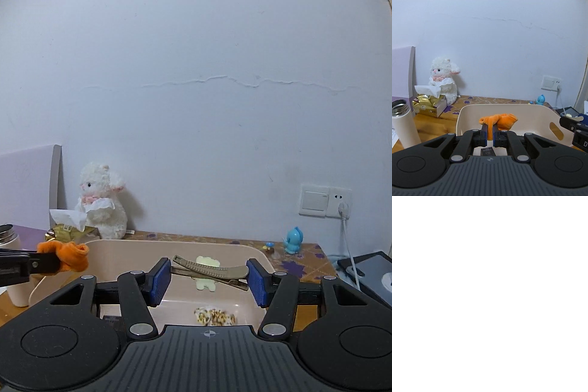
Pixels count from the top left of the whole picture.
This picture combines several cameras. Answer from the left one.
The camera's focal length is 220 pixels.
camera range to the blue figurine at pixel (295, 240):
55 centimeters
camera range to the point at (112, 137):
66 centimeters
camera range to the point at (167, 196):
68 centimeters
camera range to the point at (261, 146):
59 centimeters
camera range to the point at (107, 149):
67 centimeters
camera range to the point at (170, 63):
58 centimeters
